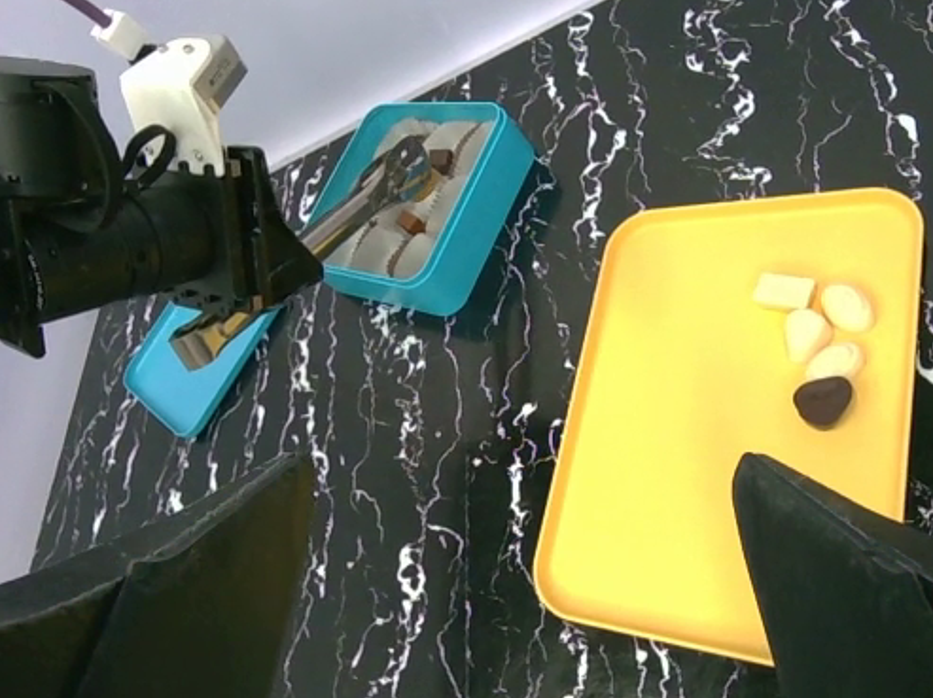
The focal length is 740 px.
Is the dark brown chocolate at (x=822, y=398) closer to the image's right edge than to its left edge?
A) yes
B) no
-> A
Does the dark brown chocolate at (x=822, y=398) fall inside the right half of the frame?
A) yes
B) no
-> A
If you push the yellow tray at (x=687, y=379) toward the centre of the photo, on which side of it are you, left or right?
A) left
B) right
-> B
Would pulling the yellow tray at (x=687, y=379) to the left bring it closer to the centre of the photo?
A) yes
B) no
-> A
